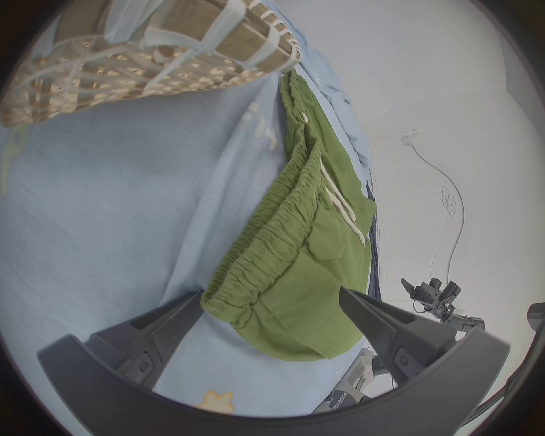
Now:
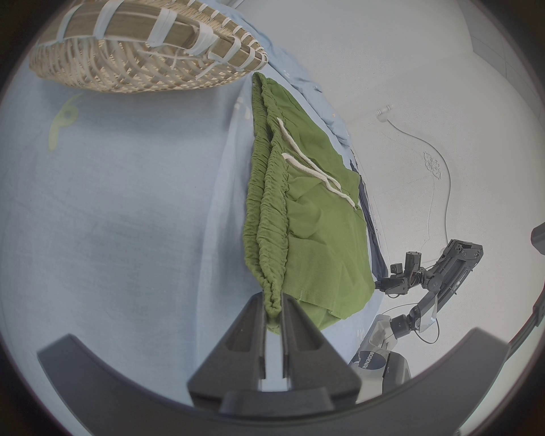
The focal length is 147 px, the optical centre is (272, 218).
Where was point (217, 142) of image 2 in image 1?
[204, 176]
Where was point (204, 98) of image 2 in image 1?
[200, 101]
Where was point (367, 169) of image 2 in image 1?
[382, 192]
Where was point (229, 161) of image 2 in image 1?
[218, 208]
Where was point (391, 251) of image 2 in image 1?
[389, 282]
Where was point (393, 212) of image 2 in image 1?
[400, 242]
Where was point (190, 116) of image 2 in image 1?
[171, 133]
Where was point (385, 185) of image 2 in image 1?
[397, 213]
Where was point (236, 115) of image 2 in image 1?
[243, 130]
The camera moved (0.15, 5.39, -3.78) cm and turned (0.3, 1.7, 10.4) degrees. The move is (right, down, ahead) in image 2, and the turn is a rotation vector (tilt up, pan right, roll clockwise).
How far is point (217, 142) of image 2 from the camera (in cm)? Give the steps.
Same point in image 1: (204, 176)
Lens distortion: too large to triangulate
Depth by eye ≈ 12.5 cm
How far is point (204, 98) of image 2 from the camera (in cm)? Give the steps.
Same point in image 1: (200, 101)
Lens distortion: too large to triangulate
Depth by eye ≈ 12.5 cm
